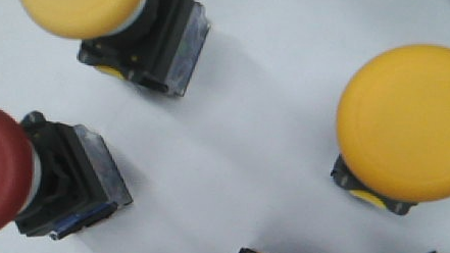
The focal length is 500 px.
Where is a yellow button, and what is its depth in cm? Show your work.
Location: (421, 113)
Opposite edges: (420, 45), (420, 201)
Size in pixels = 201 - 45 = 156 px
Actual size ≈ 3.7 cm
Depth = focal length × actual size / size in pixels = 500 × 3.7 / 156 = 11.9 cm
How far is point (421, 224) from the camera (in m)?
0.188
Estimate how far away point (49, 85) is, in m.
0.215
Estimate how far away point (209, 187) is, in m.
0.201
